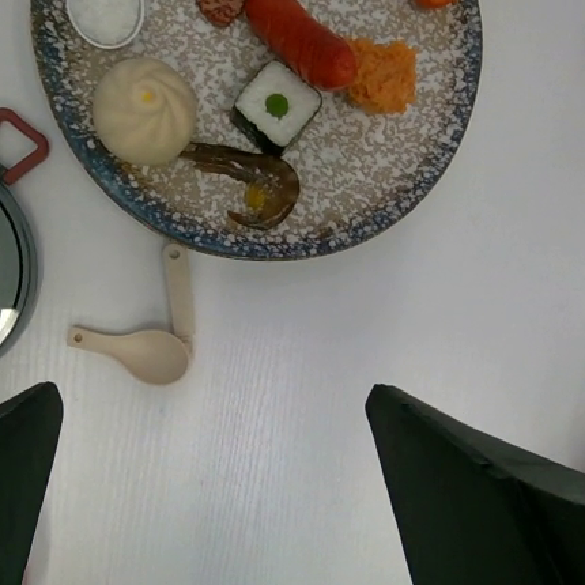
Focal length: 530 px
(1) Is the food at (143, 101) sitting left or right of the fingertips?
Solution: Left.
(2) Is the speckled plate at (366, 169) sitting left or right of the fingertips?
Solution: Right.
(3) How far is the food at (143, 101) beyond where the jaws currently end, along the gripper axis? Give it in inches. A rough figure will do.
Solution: 8 inches.
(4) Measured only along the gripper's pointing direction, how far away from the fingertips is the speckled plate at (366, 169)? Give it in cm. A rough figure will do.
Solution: 22 centimeters.
